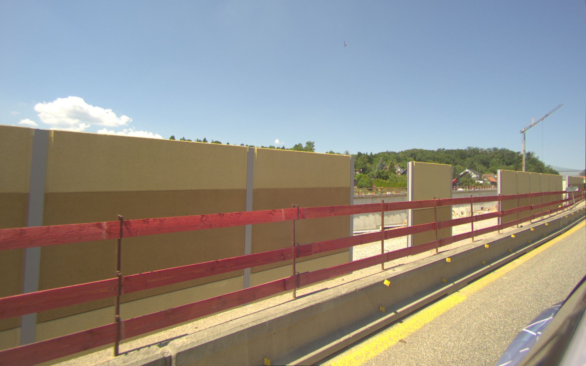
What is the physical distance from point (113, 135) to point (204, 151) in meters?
2.22

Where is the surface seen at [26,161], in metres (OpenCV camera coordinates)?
(-5.15, -0.34, 5.94)

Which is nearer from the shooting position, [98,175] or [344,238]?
[98,175]

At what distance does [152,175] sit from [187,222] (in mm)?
1479

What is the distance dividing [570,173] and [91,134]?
64.1 meters

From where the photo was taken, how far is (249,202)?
9.26m

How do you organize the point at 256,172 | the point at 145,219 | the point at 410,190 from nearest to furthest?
the point at 145,219, the point at 256,172, the point at 410,190

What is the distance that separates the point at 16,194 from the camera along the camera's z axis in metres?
5.83

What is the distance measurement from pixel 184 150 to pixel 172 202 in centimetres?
134

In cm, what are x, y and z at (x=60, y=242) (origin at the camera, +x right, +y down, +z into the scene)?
(-469, 124, 623)

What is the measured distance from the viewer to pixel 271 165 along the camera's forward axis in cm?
981

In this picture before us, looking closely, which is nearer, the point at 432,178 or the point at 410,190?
the point at 410,190

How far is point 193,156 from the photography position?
8.12 meters

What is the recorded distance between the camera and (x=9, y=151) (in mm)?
5783

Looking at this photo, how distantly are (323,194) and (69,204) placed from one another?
7715 mm

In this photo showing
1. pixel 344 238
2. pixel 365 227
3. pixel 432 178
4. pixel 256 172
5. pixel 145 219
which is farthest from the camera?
pixel 365 227

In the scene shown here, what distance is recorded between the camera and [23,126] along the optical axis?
591 cm

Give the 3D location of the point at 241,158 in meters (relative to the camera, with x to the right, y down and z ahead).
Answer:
(-1.43, -0.62, 9.10)

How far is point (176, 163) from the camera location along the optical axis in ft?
25.6

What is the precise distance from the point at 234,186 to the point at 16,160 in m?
4.82

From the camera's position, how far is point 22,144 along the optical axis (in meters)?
5.91

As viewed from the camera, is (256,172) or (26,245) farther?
(256,172)

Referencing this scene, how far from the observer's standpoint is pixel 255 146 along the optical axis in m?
9.44
